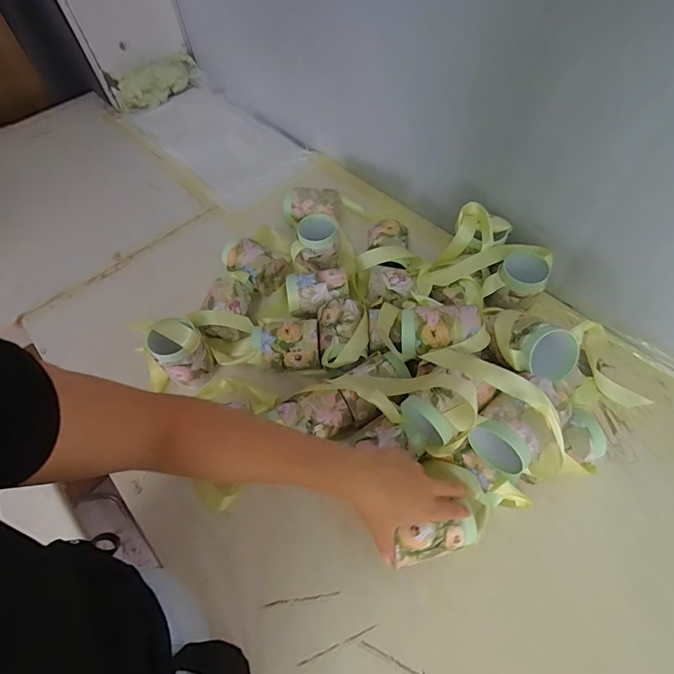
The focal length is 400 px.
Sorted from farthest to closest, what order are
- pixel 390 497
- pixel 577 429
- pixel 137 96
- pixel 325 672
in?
pixel 137 96, pixel 577 429, pixel 325 672, pixel 390 497

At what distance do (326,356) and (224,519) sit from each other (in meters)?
0.247

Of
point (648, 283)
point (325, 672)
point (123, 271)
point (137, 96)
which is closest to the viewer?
point (325, 672)

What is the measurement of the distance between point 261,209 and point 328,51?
0.490 meters

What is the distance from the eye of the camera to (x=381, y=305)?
60.1 cm

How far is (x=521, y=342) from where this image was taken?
0.476 metres

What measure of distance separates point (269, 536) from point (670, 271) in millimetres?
620

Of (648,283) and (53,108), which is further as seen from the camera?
(53,108)

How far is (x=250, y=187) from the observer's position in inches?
35.41

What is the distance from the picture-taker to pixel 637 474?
20.49 inches

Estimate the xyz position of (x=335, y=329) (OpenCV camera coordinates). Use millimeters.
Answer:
(-2, -11, 581)

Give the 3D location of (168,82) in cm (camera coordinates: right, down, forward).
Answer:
(-42.3, -64.2, 101.0)

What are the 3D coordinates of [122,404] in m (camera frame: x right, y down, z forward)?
(-0.160, 0.050, 0.299)

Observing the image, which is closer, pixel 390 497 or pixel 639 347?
pixel 390 497

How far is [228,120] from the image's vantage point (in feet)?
3.316

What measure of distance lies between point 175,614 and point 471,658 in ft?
1.020

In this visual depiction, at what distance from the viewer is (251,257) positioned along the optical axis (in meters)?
0.669

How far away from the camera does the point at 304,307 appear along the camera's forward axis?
638 mm

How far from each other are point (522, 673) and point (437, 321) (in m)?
0.386

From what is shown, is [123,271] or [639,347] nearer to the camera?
[639,347]

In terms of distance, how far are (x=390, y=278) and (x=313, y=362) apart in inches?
7.02

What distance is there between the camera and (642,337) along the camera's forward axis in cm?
59.5

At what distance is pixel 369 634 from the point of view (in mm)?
444
